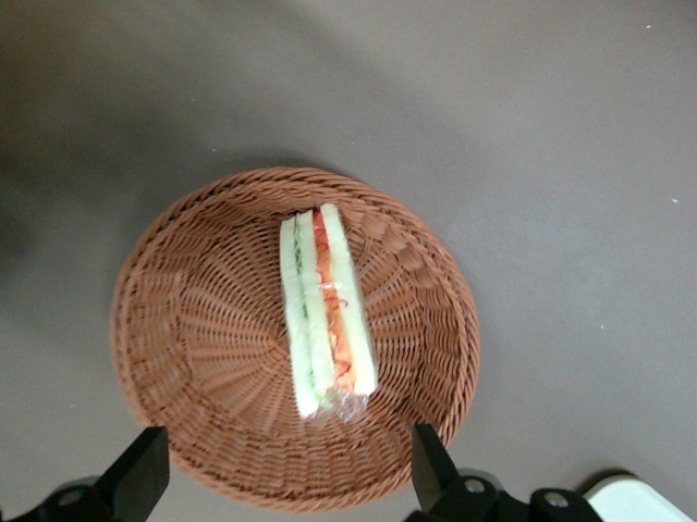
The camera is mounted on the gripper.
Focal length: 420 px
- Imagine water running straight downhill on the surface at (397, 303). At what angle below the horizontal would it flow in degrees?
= 8
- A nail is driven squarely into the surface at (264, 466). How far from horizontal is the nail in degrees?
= 35
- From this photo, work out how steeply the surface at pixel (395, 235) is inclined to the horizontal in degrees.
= 65
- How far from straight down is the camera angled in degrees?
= 13
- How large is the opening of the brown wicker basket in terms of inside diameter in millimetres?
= 276
